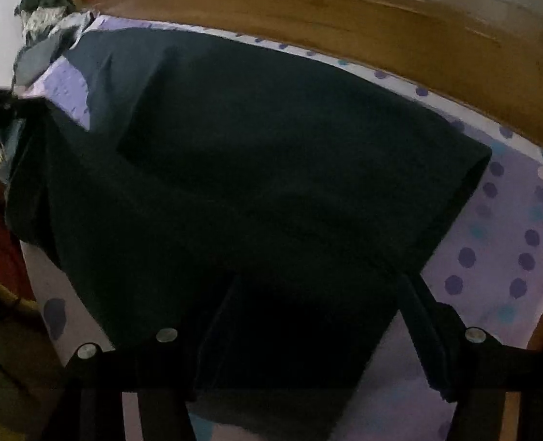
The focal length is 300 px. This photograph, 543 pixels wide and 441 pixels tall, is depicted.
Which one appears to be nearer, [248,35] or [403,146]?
[403,146]

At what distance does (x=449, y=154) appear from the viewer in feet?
0.611

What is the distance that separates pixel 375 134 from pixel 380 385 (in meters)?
0.178

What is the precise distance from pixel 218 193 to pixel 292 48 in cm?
19.7

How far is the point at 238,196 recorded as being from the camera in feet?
0.731

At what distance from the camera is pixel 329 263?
0.171 m

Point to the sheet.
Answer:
(506, 242)

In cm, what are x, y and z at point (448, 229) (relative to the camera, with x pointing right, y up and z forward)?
(11.5, -0.8, 17.0)

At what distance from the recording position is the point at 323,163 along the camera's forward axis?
0.701 feet

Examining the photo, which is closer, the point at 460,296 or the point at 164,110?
the point at 460,296

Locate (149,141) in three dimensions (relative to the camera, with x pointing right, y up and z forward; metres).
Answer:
(-0.130, 0.079, 0.285)

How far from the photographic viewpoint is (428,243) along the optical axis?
0.557ft

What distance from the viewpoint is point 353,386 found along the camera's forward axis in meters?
0.150

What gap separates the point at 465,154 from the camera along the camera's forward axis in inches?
7.16

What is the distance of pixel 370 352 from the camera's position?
155 millimetres

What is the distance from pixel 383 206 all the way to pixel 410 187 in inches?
0.98

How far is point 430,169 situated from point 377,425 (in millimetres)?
175

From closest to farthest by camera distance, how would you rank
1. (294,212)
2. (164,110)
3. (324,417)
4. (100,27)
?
(324,417) < (294,212) < (164,110) < (100,27)
